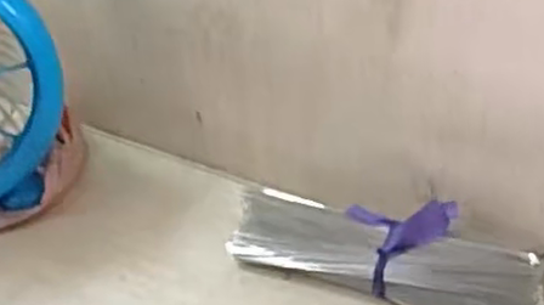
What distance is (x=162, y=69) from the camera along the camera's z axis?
2.449ft

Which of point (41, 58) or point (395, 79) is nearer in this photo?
point (395, 79)

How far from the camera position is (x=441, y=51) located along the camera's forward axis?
0.585 m

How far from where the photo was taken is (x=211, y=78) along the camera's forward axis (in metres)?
0.720

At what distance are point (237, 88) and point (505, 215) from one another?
0.253 meters

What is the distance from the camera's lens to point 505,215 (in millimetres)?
634

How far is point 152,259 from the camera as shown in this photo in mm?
703

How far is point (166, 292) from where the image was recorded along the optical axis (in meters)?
0.675

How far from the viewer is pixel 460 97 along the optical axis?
1.960 ft

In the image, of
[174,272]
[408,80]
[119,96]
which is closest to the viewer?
[408,80]

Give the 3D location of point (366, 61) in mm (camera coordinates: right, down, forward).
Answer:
(73, -70, 624)

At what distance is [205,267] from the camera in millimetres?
689

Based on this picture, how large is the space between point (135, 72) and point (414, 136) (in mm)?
275

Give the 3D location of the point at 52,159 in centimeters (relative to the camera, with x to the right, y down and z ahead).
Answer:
(-20.2, 0.7, 76.0)

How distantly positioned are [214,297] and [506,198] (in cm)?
25.1

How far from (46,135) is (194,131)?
13.2cm

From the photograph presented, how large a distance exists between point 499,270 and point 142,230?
1.041ft

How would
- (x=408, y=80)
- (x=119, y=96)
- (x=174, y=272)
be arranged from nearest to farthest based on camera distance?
(x=408, y=80) → (x=174, y=272) → (x=119, y=96)

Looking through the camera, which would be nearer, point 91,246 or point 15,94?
point 91,246

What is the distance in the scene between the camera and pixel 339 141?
0.686 m

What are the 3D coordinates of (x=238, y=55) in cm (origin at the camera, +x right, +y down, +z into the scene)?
(-2.8, -8.2, 69.1)

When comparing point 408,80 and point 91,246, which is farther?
point 91,246

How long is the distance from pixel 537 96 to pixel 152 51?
0.347m
